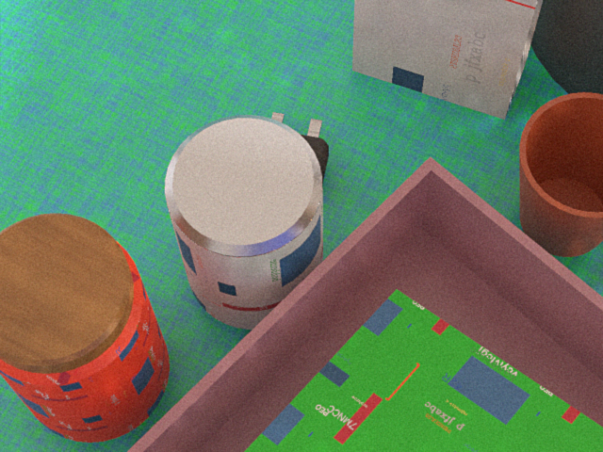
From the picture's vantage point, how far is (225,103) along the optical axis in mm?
716

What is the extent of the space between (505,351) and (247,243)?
169 millimetres

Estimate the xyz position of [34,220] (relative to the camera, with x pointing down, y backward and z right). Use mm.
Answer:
(-2, -548, -119)

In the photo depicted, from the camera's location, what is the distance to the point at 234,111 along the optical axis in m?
0.714

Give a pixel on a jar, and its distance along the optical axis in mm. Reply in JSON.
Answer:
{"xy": [77, 329], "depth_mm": 526}

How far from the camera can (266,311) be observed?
631 millimetres

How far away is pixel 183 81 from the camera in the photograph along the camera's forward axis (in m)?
0.723

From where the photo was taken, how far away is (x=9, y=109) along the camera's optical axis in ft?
2.354

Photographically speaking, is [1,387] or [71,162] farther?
[71,162]

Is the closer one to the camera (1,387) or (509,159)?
(1,387)

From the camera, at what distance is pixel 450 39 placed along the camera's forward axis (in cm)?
65.5

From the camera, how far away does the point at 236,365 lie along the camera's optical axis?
579mm

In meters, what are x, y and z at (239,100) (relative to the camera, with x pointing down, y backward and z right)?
(-0.073, -0.717, -0.036)

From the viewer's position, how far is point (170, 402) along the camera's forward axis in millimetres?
644

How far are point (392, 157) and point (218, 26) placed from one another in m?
0.135

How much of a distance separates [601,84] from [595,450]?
22.5cm

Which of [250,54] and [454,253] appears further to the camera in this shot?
[250,54]

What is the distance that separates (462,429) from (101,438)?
18.7 cm
